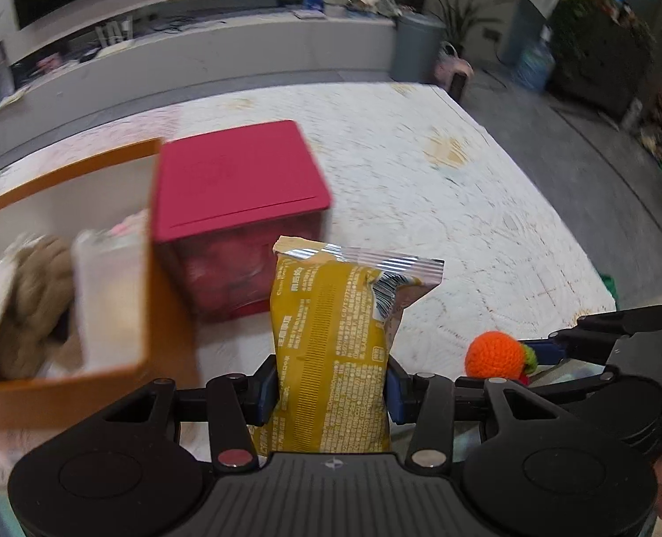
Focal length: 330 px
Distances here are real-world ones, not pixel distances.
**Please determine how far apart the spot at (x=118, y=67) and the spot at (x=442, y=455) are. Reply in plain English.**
Roughly 181.9 centimeters in a straight line.

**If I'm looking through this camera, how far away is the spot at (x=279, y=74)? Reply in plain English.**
Depth: 146.5 centimeters.

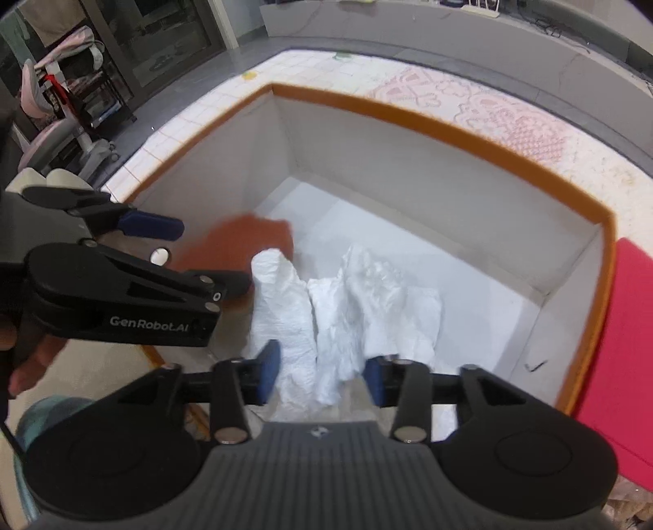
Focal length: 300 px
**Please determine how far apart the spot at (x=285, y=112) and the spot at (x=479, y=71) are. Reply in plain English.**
Roughly 145.0 centimeters in a straight line.

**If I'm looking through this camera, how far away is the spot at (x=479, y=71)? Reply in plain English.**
Depth: 109.9 centimeters.

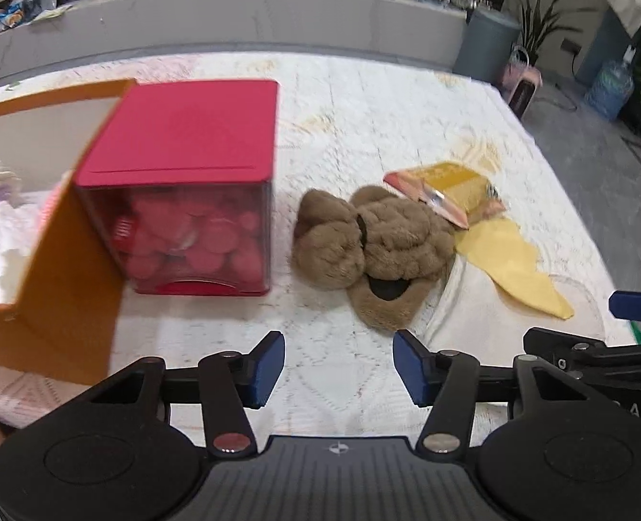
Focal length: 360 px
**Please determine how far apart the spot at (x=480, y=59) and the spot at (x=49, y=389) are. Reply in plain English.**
Roughly 175.3 centimeters in a straight line.

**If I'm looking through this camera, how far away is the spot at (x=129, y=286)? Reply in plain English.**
Depth: 25.4 centimeters.

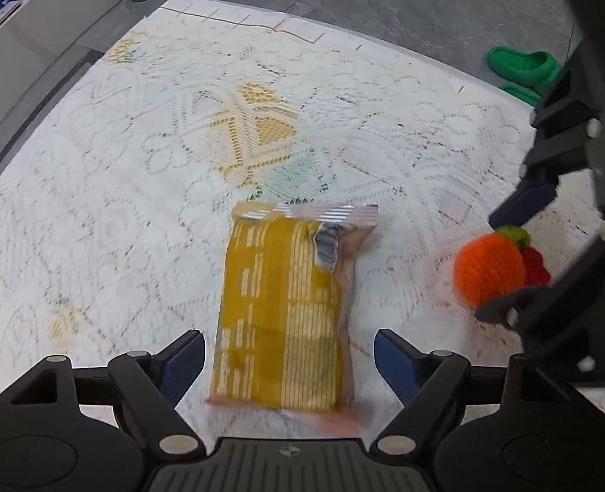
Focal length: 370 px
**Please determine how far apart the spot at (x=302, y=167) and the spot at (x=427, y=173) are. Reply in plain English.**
Roughly 8.1 centimeters in a straight line.

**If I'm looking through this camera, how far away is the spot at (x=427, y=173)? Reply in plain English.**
Depth: 22.2 centimeters.

